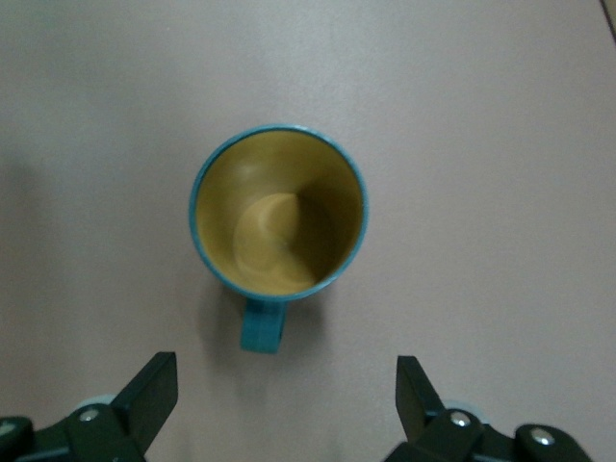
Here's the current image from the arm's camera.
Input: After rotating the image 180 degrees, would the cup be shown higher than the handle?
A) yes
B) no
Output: B
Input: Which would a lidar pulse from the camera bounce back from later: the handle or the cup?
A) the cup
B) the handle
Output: A
